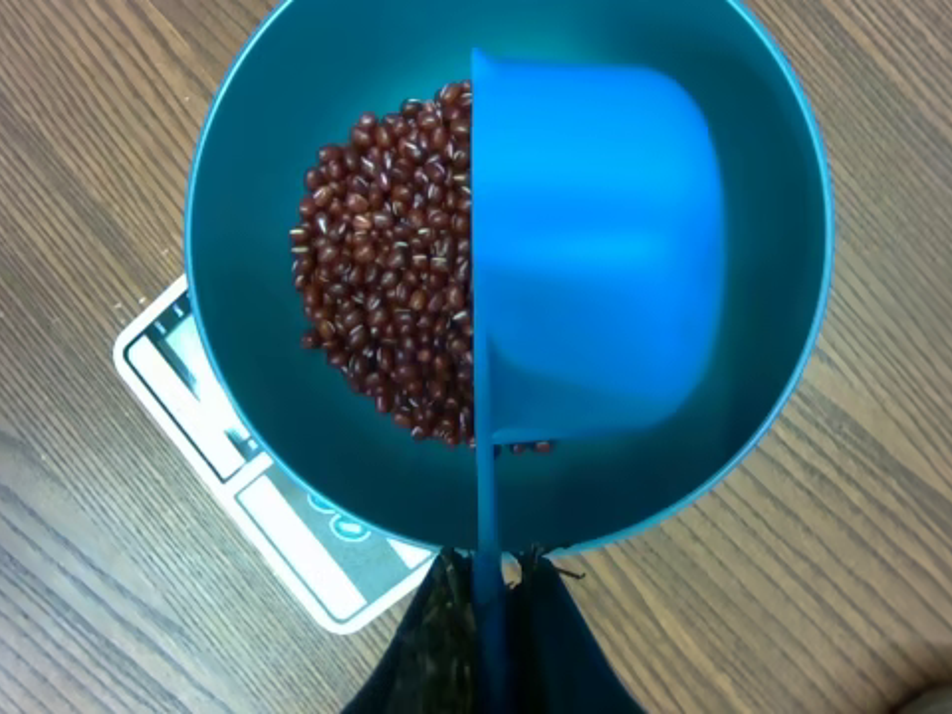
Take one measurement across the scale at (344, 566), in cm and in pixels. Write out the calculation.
Real span ≈ 15.4 cm
Edge pixels: (133, 319), (389, 604)
Span in pixels = √((389 - 133)² + (604 - 319)²) = 383 px
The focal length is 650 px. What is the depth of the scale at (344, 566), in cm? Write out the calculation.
Depth = focal length · real span / span in pixels = 650 · 15.4 / 383 = 26.1 cm
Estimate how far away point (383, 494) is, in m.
0.184
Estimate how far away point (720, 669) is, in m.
0.268
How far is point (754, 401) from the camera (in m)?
0.170
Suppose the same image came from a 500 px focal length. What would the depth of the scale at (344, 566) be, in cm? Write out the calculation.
Depth = focal length · real span / span in pixels = 500 · 15.4 / 383 = 20.1 cm
